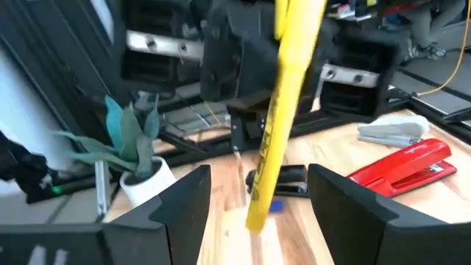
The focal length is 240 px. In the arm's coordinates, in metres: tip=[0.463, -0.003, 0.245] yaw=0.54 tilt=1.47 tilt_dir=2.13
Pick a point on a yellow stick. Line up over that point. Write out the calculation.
Yellow stick: at (283, 104)
Spot straight below the gripper: (263, 173)
Offset right in the image: about 0.014 m
Offset up in the image: about 0.001 m
Image right, in the arm's axes = (cos(yaw), sin(yaw)) = (cos(0.54), sin(0.54)) = (0.858, 0.514)
Image up, in the arm's axes = (-sin(yaw), cos(yaw)) = (-0.514, 0.858)
Move = offset right * image right + offset up * image up = 0.014 * (0.858, 0.514) + 0.001 * (-0.514, 0.858) = (0.011, 0.008) m
New position = tip + move = (0.463, -0.003) + (0.011, 0.008) = (0.474, 0.005) m
Length of the move = sqrt(0.011^2 + 0.008^2) = 0.014 m
Lined up before the move (within 0.02 m)? 0.014 < 0.02, so yes
